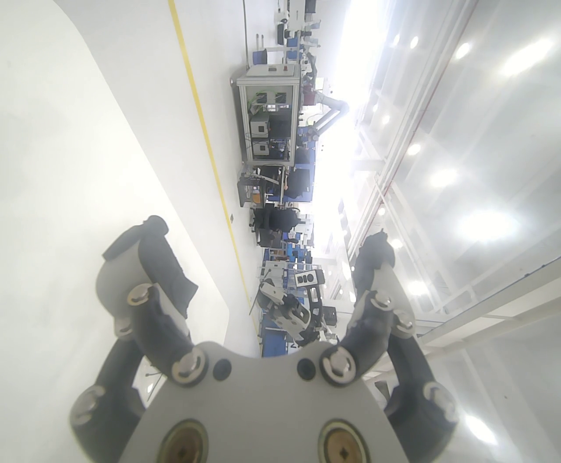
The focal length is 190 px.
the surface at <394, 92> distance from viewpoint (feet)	16.8
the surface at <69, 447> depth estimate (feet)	0.8
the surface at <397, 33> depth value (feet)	15.4
